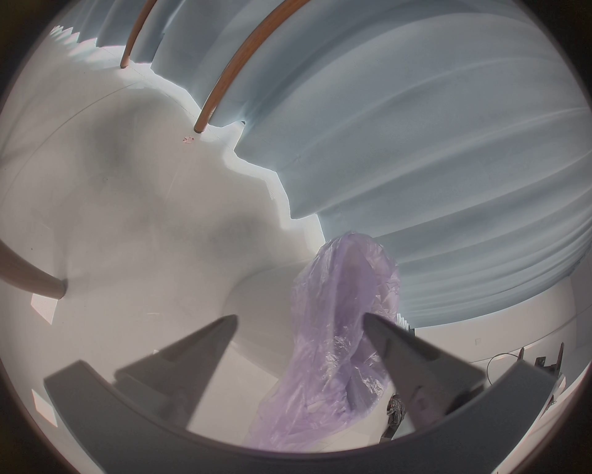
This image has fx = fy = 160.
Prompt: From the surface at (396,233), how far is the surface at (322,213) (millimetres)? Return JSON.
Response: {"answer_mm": 290}

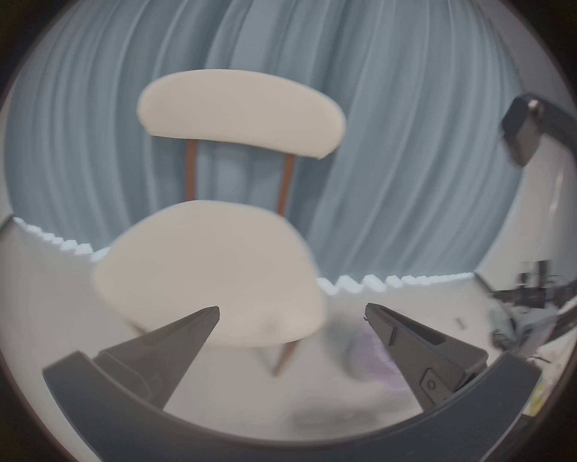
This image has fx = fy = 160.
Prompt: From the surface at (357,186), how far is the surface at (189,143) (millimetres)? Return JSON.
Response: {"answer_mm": 599}

